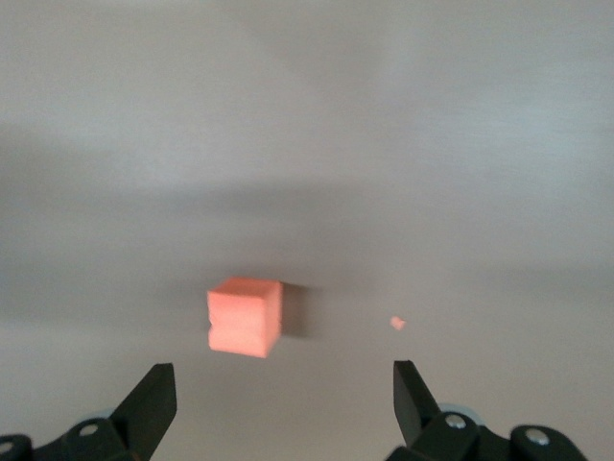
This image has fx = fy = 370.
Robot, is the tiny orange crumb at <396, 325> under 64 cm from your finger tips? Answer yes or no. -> yes
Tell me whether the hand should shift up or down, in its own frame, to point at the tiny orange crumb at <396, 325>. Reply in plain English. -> You'd move down.
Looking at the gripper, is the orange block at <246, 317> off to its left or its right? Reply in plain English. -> I'm going with left.
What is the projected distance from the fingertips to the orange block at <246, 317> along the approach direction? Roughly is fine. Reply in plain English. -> It's 20 cm.
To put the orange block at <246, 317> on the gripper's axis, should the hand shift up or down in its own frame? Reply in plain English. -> The gripper should go down.
